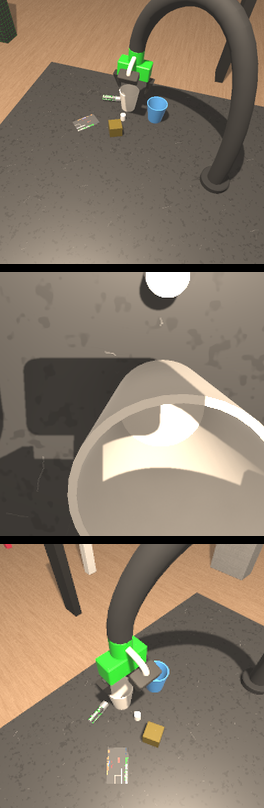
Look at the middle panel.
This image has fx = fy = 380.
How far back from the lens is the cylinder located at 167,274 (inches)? I'd estimate 6.3 in.
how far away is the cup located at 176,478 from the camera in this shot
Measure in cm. 18.9 cm.
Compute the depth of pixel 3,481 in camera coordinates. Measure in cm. About 22.7 cm from the camera.
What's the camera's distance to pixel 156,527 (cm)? Roughly 16.2 cm.
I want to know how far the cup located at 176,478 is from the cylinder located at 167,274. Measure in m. About 0.096 m apart.
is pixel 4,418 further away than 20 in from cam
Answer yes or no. no
